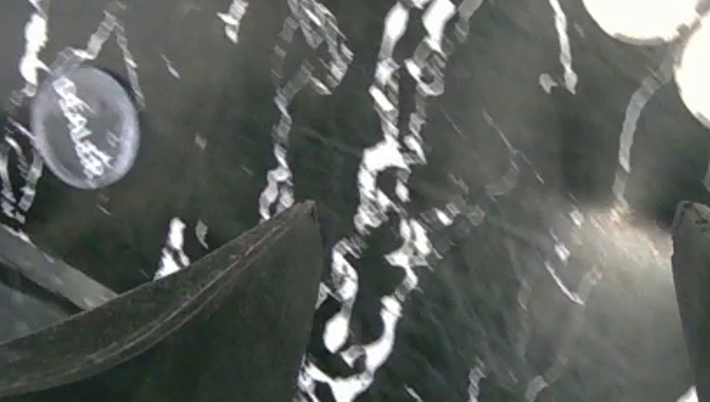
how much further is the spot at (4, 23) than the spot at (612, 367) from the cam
104 millimetres
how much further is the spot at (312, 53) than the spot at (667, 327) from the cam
46 millimetres
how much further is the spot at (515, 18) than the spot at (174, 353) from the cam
157 millimetres
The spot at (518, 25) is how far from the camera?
248 millimetres
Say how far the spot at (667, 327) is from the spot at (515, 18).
115 millimetres
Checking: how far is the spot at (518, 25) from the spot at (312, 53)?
81 millimetres
